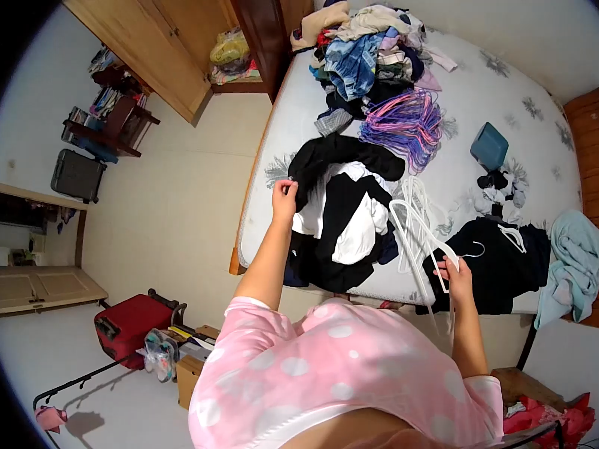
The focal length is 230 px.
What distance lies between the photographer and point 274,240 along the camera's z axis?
0.51m

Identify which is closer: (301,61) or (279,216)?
(279,216)

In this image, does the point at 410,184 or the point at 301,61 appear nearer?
the point at 410,184

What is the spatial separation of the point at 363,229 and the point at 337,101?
608 millimetres

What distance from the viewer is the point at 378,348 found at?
0.27 metres

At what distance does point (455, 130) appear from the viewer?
0.90 metres

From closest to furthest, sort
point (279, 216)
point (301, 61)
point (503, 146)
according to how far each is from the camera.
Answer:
point (279, 216) → point (503, 146) → point (301, 61)

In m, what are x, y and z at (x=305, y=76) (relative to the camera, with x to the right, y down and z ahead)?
(0.012, -0.752, 0.991)

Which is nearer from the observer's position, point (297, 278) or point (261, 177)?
point (297, 278)

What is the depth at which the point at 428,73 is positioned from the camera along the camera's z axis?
91.4 cm

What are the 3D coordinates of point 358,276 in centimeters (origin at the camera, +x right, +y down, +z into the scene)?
(22.6, 20.0, 85.1)

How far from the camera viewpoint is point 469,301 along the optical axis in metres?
0.38

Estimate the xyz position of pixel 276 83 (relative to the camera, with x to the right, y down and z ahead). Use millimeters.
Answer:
(-142, -747, 1051)

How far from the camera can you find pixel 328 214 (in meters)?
0.79

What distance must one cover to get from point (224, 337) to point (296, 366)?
127 millimetres

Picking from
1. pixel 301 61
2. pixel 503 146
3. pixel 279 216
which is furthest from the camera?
pixel 301 61

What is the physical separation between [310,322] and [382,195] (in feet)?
1.87

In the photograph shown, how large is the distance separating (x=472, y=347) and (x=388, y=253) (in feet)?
1.80

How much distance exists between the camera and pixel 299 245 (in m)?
0.83

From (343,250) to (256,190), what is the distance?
0.46 meters

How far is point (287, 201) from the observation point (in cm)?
55.6

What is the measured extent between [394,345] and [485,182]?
97.0 cm

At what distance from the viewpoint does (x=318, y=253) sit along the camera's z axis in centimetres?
82.2
